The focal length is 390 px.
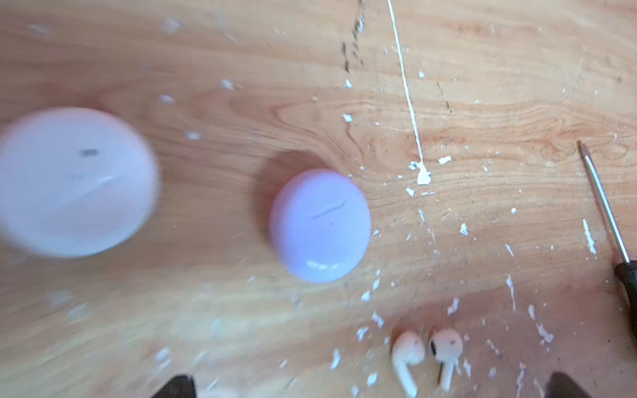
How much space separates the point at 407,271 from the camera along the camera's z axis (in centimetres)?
22.0

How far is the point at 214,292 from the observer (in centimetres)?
17.9

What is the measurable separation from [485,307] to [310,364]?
0.399 feet

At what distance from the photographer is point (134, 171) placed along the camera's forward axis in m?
0.152

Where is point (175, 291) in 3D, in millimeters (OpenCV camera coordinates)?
(-58, 35, 173)

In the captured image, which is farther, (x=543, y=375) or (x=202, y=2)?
(x=543, y=375)

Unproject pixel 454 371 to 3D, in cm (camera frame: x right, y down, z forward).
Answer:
(8.2, 9.5, 22.8)

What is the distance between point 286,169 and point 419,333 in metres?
0.114

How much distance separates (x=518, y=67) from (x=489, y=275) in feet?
0.493

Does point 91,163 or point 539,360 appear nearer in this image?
point 91,163

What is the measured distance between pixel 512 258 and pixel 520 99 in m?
0.112

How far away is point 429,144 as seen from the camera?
9.24 inches

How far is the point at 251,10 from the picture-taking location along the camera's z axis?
0.642ft

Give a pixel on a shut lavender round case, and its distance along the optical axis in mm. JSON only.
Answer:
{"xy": [321, 224], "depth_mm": 179}

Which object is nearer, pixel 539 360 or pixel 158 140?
pixel 158 140

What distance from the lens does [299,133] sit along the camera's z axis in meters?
0.201

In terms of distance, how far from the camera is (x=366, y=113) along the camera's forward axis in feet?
0.715

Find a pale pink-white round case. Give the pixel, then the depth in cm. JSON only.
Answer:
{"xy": [68, 182], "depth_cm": 14.3}

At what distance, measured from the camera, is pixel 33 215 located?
140 mm
